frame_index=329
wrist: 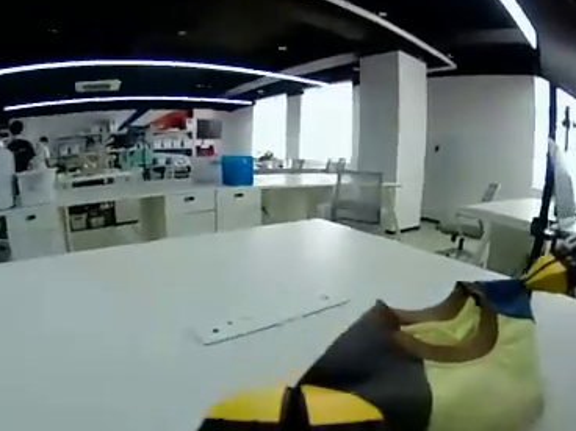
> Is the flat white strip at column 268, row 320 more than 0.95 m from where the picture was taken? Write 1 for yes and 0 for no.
0
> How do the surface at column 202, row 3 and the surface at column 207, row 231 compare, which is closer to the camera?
the surface at column 207, row 231
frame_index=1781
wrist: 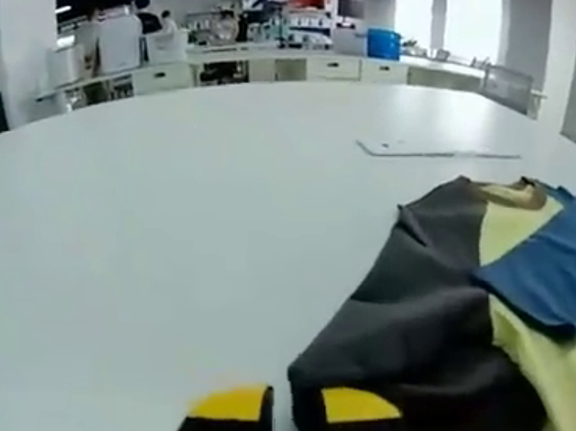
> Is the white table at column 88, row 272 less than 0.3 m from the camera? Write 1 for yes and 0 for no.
1
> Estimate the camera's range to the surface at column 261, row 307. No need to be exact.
about 0.2 m
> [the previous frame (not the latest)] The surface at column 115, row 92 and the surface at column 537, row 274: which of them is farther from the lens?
the surface at column 115, row 92
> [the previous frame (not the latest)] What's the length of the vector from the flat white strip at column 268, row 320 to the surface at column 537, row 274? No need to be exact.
about 0.4 m
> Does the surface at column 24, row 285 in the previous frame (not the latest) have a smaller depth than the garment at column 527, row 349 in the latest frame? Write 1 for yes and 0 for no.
0
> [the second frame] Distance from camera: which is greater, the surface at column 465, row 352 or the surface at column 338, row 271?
the surface at column 338, row 271
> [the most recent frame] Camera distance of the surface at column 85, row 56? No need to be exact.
about 2.0 m
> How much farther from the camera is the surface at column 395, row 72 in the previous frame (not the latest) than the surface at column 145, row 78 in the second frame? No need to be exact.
2.1 m
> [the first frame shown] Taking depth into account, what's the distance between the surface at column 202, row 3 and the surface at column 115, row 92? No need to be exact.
about 3.2 m
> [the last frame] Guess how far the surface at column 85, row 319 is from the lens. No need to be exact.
about 0.2 m
